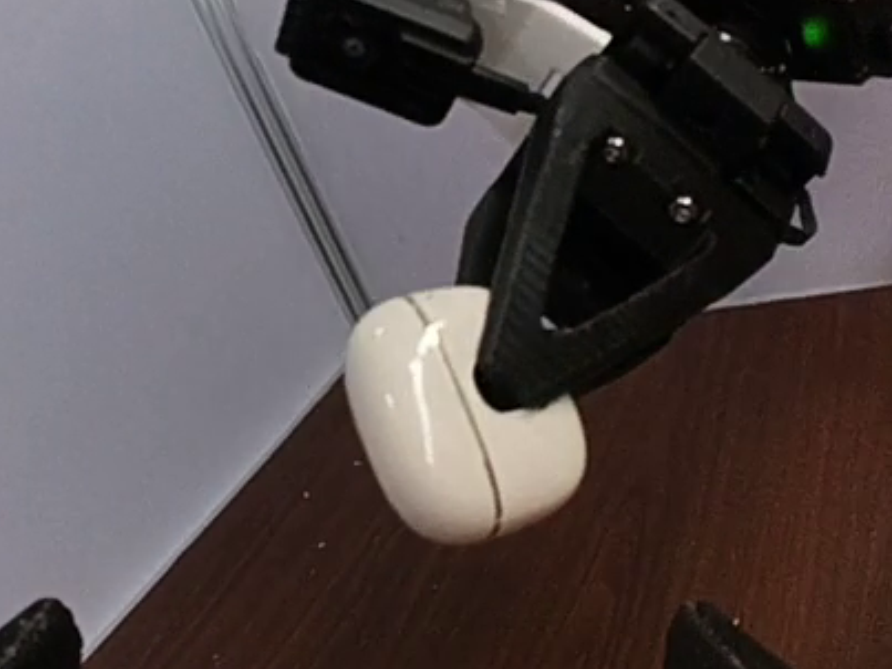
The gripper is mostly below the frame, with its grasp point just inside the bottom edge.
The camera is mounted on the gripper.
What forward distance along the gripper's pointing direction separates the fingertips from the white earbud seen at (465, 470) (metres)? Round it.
Roughly 0.04 metres.
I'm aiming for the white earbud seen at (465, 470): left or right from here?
Right.
